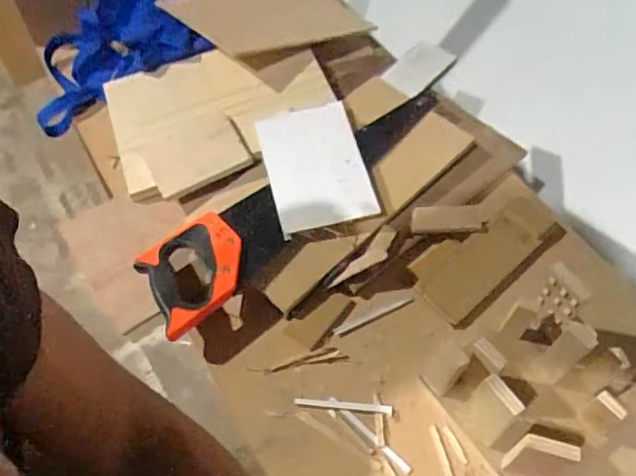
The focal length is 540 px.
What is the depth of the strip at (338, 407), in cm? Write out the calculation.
Opposite edges: (293, 400), (393, 410)
Actual span ≈ 11.3 cm
Span in the image = √((393 − 293)² + (410 − 400)²) = 100 px
Depth = focal length × actual span / span in the image = 540 × 11.3 / 100 = 61.0 cm
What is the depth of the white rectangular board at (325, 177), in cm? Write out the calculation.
Opposite edges: (301, 109), (332, 227)
Actual span ≈ 15.5 cm
Span in the image = √((332 − 301)² + (227 − 109)²) = 122 px
Depth = focal length × actual span / span in the image = 540 × 15.5 / 122 = 68.6 cm
